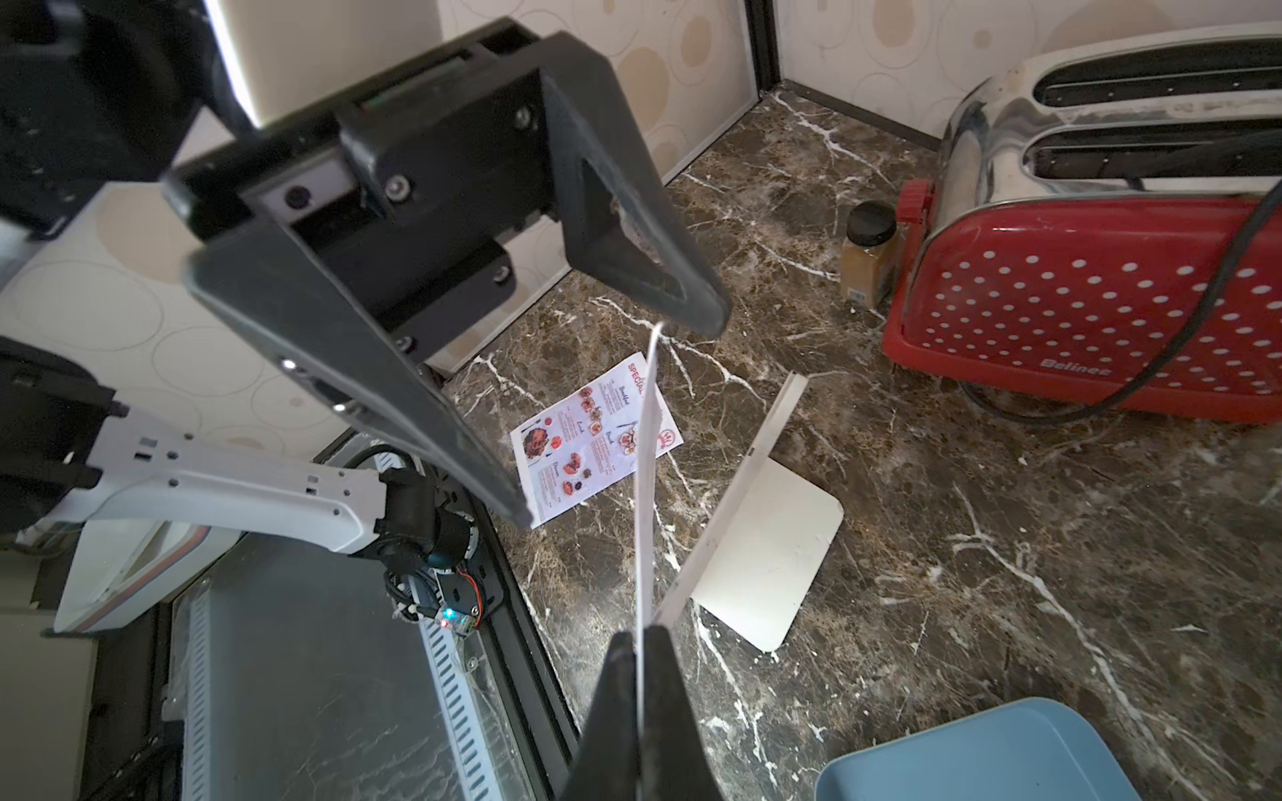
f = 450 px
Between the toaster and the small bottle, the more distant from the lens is the small bottle.
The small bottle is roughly 5.3 cm across.
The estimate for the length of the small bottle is 10.1 cm.
